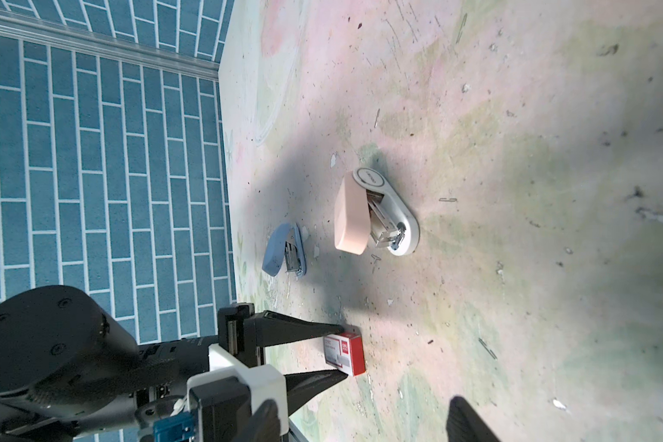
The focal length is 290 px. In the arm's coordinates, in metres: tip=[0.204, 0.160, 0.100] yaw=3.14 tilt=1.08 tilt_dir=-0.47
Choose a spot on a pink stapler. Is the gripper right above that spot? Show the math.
Pink stapler: pixel (361, 193)
Going straight down, the gripper lands at: (512, 353)
Gap right in the picture ≈ -0.085 m
Gap up in the picture ≈ 0.078 m
Picture right, in the arm's axes = (cos(yaw), sin(yaw)) = (cos(3.14), sin(3.14)) = (-1.000, 0.002)
Picture up, in the arm's axes = (-sin(yaw), cos(yaw)) = (-0.002, -1.000)
Move = gap right × picture right + gap up × picture up = -0.085 × (-1.000, 0.002) + 0.078 × (-0.002, -1.000) = (0.085, -0.078) m
Target = tip + move = (0.204, 0.160) + (0.085, -0.078) = (0.289, 0.082) m
Length of the move = √(0.085² + (-0.078)²) = 0.115 m
Lined up (within 0.02 m)? 0.115 ≥ 0.02, so no
